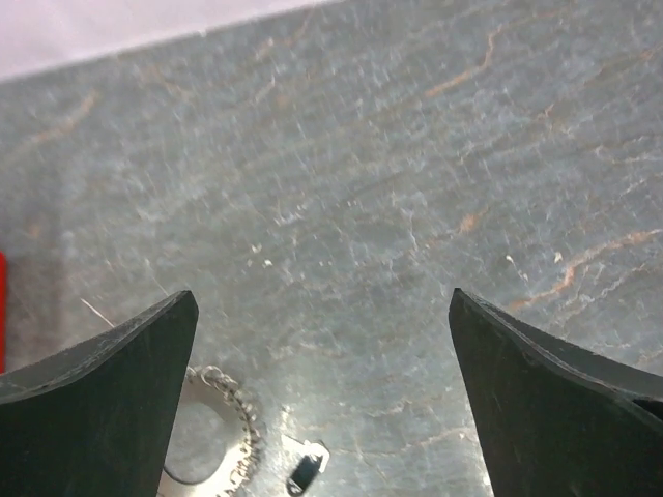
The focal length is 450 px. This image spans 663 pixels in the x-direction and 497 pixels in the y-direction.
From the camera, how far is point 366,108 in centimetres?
55.0

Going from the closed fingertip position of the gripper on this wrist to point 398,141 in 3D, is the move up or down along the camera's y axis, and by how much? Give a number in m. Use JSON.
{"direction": "up", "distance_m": 0.145}

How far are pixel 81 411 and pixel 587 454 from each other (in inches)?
3.47

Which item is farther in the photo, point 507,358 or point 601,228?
point 601,228

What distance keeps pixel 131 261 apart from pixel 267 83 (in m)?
0.292

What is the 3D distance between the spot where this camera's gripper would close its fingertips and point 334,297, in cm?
35.2

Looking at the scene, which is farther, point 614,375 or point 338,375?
point 338,375

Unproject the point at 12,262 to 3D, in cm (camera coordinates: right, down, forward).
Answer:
(-44.0, 1.9, 60.6)

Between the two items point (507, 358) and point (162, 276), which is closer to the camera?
point (507, 358)

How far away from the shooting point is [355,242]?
510mm

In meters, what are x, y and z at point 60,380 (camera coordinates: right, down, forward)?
(-0.048, 0.024, 0.078)

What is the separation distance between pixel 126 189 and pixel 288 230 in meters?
0.239

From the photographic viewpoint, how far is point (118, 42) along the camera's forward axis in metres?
0.650

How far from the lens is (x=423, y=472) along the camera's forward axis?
1.438 ft

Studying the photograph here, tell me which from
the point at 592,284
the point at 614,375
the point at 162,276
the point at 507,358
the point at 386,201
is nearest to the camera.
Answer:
the point at 614,375

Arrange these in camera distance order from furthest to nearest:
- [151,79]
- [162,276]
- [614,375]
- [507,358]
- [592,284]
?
[151,79]
[162,276]
[592,284]
[507,358]
[614,375]

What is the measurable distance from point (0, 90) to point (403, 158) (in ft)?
2.121

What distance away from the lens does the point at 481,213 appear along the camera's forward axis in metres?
0.488

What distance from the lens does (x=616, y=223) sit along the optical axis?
45.7 centimetres

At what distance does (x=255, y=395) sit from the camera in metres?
0.492

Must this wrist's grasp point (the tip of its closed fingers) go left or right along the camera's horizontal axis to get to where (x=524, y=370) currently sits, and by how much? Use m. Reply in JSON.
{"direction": "right", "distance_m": 0.045}

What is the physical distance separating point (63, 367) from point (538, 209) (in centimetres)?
48.1

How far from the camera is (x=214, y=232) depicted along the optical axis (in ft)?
1.808

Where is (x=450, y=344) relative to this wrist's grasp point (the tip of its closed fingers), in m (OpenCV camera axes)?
(0.126, 0.081, 0.313)

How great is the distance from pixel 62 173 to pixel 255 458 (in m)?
0.472

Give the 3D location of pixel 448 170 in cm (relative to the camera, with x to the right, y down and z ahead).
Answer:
(13.2, -8.9, 50.9)

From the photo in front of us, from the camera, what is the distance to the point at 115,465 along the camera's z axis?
93mm
